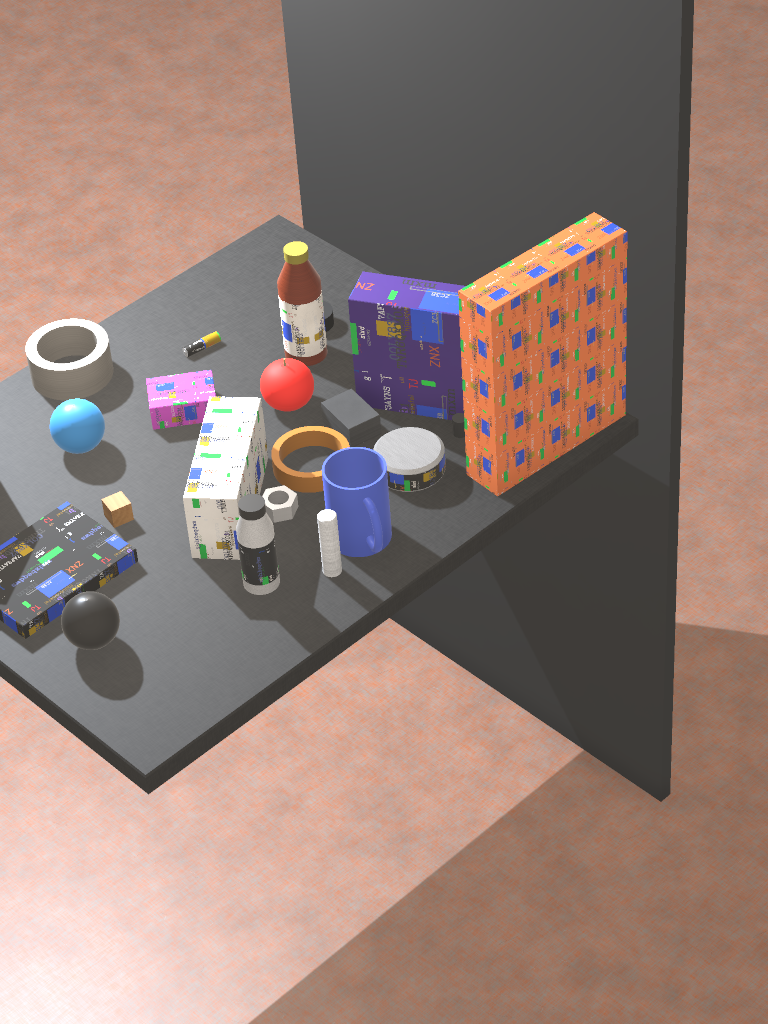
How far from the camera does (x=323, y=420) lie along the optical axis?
3006 millimetres

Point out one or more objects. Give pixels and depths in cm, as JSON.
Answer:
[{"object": "ball", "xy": [77, 426], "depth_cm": 294.6}]

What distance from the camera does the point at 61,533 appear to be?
112.45 inches

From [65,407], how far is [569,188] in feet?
2.16

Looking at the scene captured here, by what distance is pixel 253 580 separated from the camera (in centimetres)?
277.7

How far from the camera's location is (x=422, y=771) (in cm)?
356.6

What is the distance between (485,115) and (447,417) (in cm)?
36.8

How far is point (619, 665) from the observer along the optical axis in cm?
339.3

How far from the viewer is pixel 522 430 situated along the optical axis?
285.7 cm

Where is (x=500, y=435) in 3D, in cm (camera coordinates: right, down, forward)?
(13.4, -8.8, 283.3)

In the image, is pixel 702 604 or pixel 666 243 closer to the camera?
pixel 666 243

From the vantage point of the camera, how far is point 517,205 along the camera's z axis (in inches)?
119.06

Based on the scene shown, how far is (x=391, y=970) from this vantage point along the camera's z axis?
3.31 m

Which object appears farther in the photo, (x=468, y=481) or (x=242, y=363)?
(x=242, y=363)

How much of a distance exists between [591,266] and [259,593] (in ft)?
1.73

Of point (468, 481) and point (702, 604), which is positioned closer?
point (468, 481)

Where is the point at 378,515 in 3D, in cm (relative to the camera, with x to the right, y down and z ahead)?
(-0.6, 0.4, 275.6)

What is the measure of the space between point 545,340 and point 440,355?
17.7 centimetres
